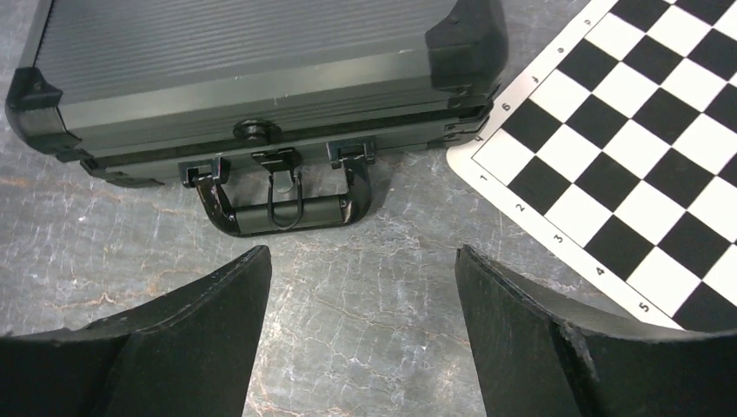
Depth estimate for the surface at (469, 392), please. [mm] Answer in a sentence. From the lens, the surface at (469, 392) is about 274 millimetres away.
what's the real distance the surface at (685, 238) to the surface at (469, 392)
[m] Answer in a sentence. Measured in 3D, the distance from the surface at (685, 238) to the surface at (469, 392) is 0.198 metres.
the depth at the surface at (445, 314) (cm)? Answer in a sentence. The camera is separated from the surface at (445, 314) by 28.9 centimetres.
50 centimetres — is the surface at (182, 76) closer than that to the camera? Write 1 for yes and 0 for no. 1
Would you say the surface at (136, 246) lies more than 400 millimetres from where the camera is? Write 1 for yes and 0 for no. 0
